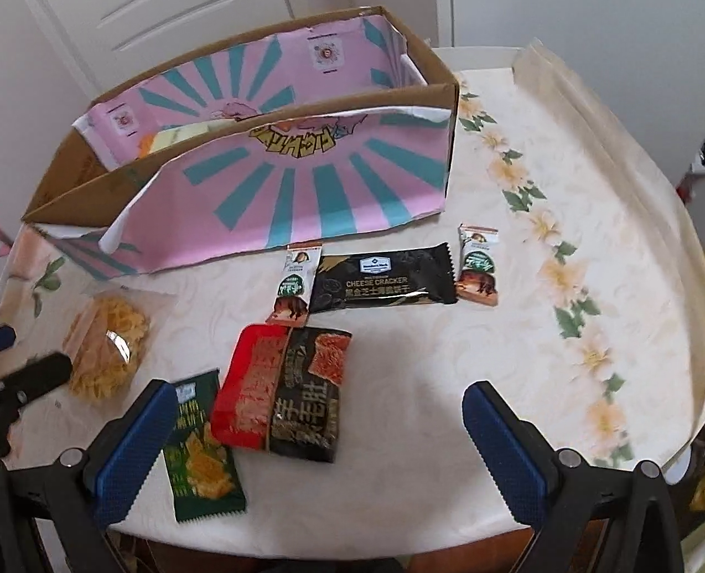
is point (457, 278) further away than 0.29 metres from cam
no
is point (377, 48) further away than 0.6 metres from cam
no
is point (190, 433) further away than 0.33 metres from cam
no
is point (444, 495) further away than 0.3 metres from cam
no
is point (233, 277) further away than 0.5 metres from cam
no
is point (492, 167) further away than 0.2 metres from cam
yes
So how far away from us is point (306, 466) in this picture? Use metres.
The camera is 0.164 metres from point (306, 466).
